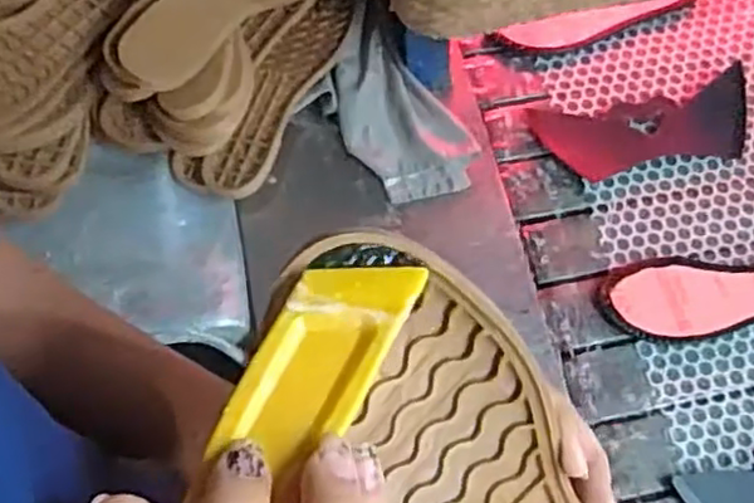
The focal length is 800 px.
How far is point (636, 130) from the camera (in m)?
0.781
